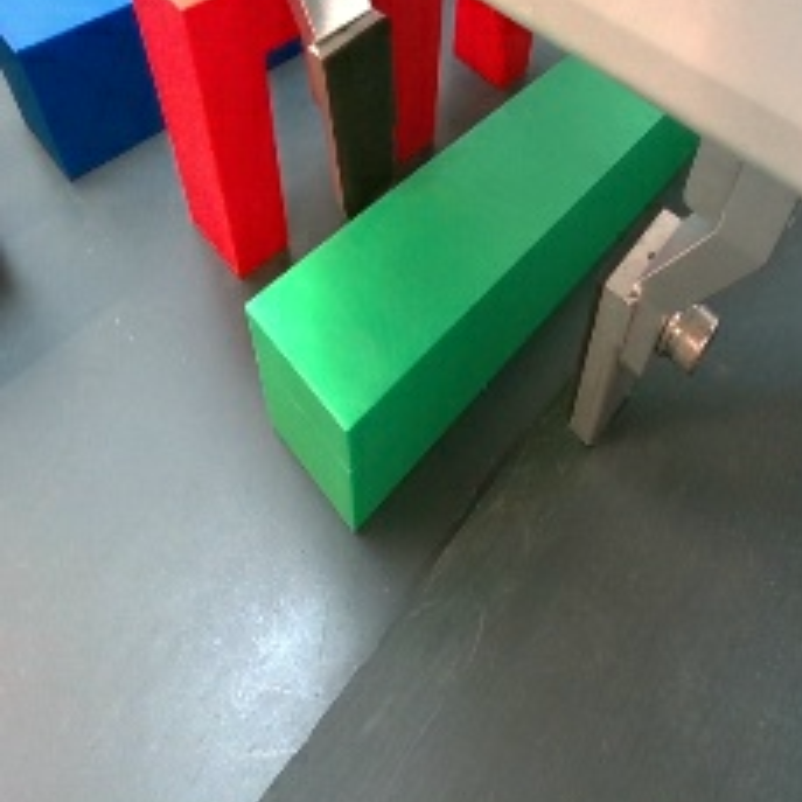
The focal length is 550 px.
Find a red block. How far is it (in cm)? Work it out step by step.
Position in the image: (492, 47)
Edge pixels: (455, 22), (526, 67)
Size in the image = sqrt((526 - 455)^2 + (67 - 22)^2) = 84 px
Actual size: about 3.5 cm
Distance = focal length * actual size / size in the image = 550 * 3.5 / 84 = 22.9 cm
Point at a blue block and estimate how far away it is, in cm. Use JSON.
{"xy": [71, 61], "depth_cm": 18.0}
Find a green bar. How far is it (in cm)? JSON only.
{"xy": [369, 348], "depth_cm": 12.6}
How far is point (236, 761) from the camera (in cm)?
11.9
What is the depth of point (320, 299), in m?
0.13
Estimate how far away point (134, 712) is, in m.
0.12
